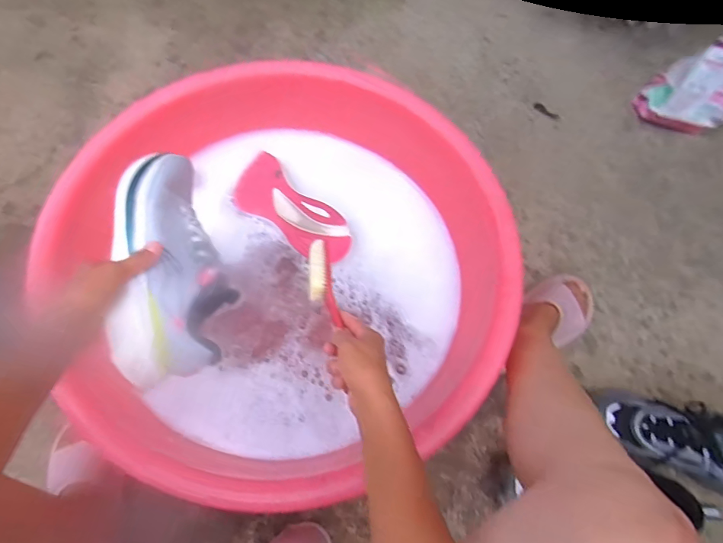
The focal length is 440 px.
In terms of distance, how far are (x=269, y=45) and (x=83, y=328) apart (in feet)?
2.93

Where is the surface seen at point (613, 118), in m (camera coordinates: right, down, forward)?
(0.576, -0.351, 1.050)

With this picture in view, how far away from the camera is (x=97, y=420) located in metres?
0.51

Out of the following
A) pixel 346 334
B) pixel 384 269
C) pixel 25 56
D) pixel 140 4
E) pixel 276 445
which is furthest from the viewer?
pixel 140 4

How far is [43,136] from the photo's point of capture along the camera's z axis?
89.1 centimetres

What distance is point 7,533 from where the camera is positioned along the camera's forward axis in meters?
0.53

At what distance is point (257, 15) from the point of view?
1080 millimetres

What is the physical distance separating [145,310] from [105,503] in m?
0.38

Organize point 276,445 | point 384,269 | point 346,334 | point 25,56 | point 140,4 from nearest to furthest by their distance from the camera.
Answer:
point 346,334
point 276,445
point 384,269
point 25,56
point 140,4

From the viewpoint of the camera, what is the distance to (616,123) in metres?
1.05

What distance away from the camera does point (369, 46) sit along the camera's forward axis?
1.10m

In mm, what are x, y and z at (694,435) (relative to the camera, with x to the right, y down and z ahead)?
(487, 242, 680)

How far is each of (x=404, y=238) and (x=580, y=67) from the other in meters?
0.67

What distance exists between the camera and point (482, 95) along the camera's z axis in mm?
1047

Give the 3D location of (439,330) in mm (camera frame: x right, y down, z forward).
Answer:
(125, 96, 719)

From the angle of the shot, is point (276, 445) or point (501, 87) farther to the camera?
point (501, 87)

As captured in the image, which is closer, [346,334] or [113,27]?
[346,334]

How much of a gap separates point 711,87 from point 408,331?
31.00 inches

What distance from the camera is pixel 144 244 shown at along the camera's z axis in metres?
0.46

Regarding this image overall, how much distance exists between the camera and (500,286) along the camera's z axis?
644mm

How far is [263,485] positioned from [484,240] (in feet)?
1.53

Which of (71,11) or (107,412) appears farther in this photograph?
(71,11)

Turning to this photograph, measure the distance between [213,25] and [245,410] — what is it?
0.93 metres
